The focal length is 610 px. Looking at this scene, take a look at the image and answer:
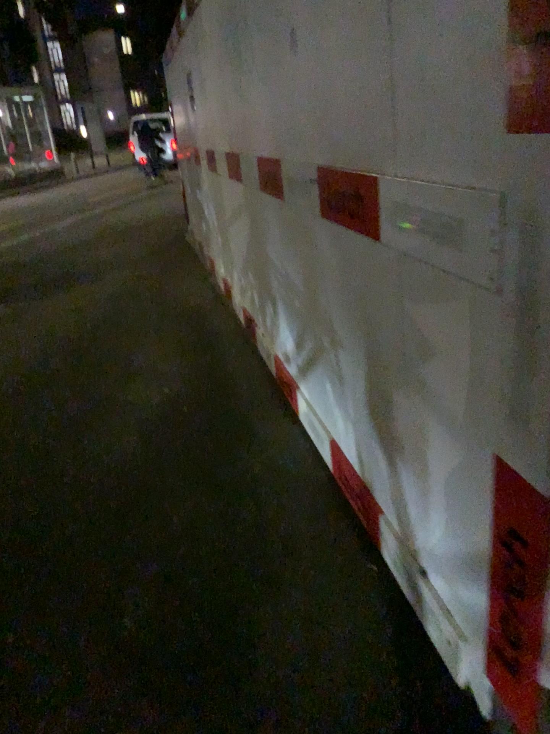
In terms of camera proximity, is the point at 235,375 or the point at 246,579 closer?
the point at 246,579

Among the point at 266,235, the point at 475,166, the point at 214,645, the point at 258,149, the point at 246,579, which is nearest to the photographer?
the point at 475,166

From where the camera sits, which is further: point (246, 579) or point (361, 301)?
point (246, 579)

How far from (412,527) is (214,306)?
335 centimetres

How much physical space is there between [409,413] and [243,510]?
3.04 ft

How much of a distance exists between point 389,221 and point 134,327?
134 inches

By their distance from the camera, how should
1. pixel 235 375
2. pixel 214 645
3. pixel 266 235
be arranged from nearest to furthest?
1. pixel 214 645
2. pixel 266 235
3. pixel 235 375

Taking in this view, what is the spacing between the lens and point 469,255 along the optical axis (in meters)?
1.01

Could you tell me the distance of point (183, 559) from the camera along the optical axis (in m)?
1.99

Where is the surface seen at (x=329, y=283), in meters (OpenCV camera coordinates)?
(0.18, -0.24, 1.99)

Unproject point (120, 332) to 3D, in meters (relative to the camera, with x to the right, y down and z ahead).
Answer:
(-1.10, -0.19, 4.40)

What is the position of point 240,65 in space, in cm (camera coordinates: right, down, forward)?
(-15, -132, 276)

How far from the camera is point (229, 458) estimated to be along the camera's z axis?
2.53 metres

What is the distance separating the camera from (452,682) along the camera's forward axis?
1411 mm

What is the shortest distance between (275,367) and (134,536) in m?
1.23

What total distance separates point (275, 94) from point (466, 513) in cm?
165

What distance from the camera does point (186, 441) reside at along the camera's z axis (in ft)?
8.89

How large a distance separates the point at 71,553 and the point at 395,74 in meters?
1.76

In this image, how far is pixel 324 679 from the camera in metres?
1.48

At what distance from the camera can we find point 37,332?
461cm

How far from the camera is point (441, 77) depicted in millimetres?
1028

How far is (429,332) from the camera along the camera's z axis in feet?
4.17

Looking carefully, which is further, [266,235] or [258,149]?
[266,235]
